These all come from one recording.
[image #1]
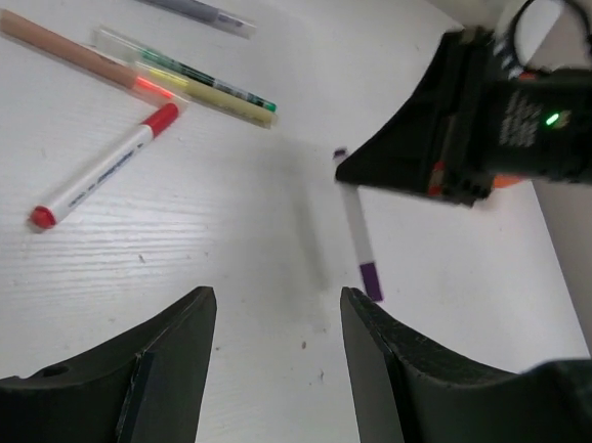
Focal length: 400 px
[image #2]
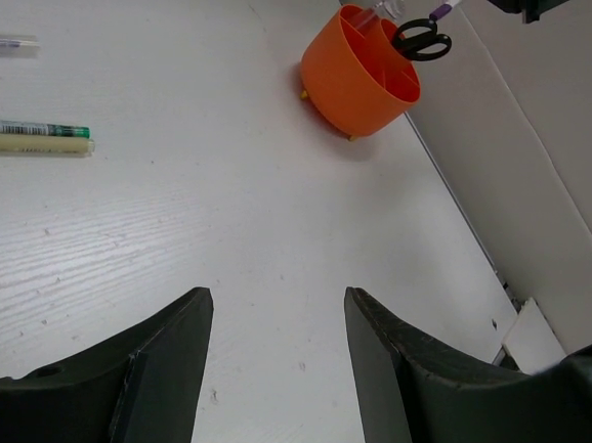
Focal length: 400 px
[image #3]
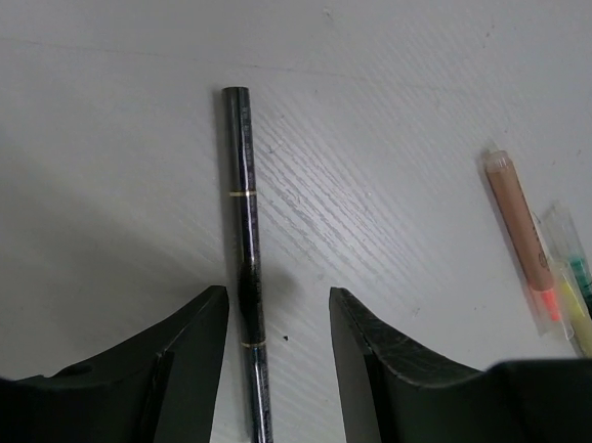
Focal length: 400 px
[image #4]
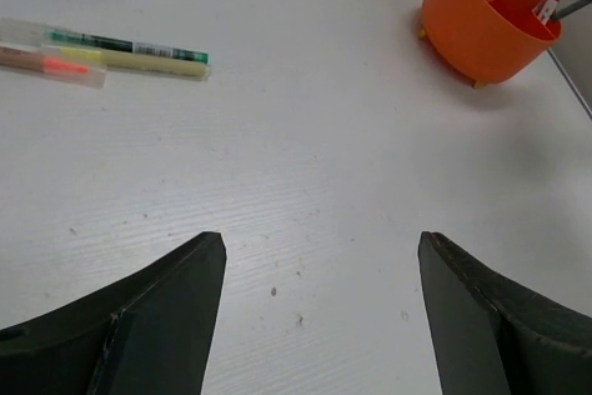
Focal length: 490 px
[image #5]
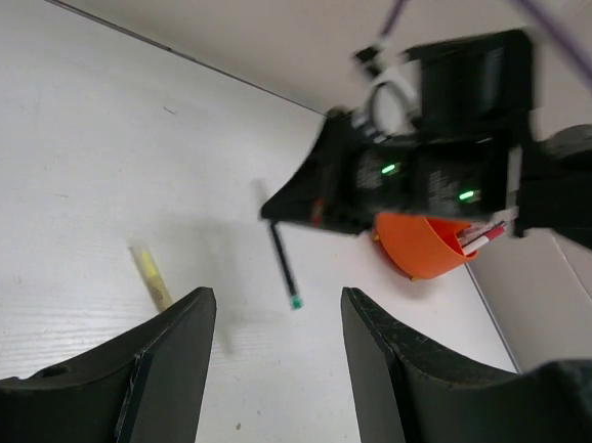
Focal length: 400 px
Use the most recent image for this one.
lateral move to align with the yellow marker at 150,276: 123 millimetres left.
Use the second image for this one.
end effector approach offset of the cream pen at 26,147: 147 millimetres.
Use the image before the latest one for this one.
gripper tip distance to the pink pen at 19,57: 283 millimetres.
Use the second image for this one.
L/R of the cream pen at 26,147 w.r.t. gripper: Left.
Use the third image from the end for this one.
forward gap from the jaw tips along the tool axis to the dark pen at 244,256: 11 millimetres.
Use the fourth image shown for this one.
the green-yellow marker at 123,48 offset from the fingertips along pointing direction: 228 millimetres.
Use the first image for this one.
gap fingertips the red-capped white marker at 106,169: 152 millimetres.
